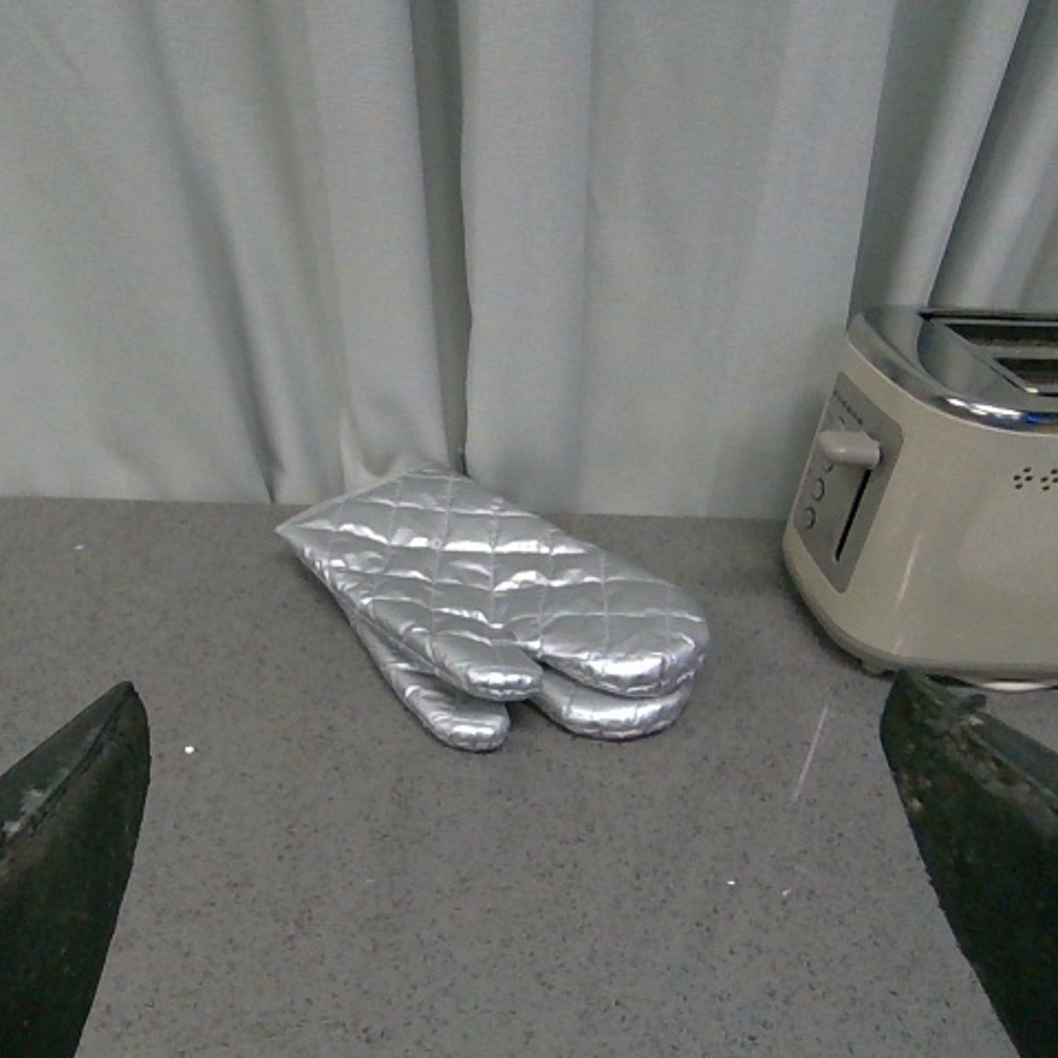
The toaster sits 0.47 meters from the camera.
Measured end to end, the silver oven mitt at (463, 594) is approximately 0.28 meters.
